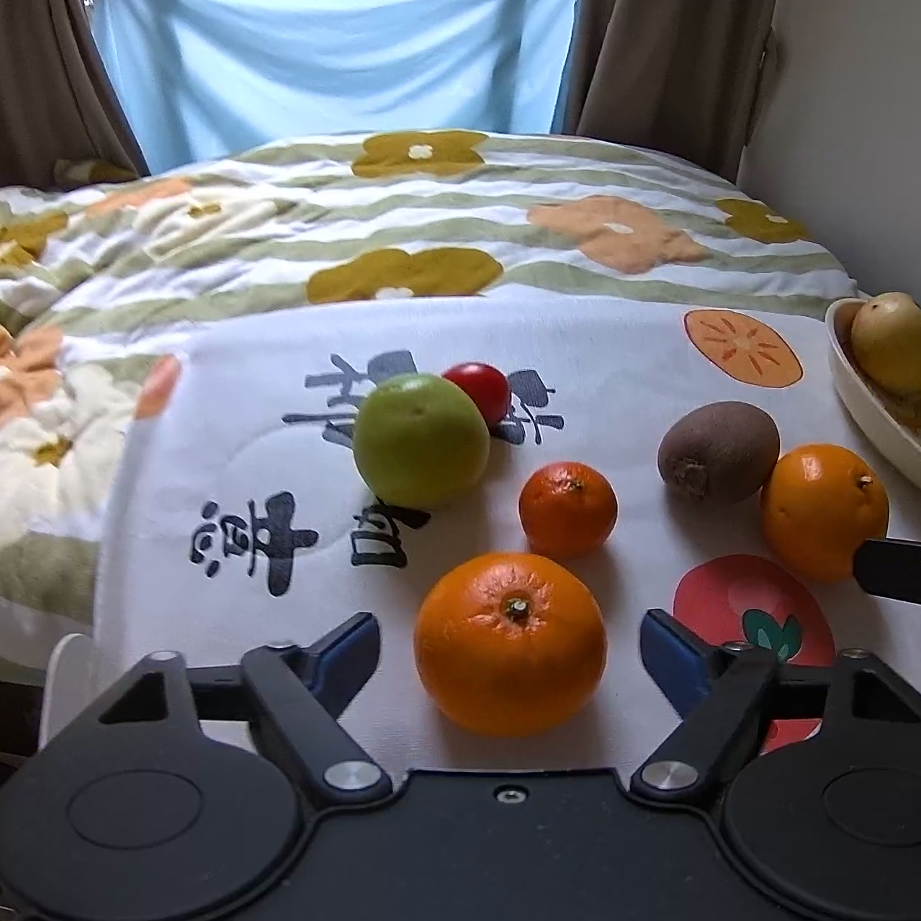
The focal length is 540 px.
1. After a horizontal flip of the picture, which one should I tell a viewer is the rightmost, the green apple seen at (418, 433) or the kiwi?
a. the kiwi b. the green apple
b.
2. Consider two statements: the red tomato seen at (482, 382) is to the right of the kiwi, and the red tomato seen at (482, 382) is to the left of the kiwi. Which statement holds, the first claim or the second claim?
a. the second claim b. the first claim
a.
